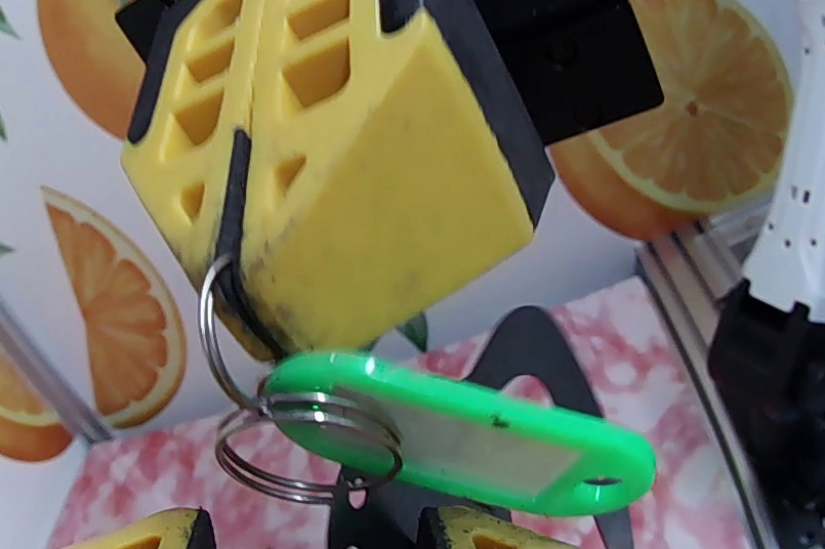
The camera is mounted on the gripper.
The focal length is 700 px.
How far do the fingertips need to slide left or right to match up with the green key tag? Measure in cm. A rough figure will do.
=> 2 to the right
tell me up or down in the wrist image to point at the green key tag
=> up
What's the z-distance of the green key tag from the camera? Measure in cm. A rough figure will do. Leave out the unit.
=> 7
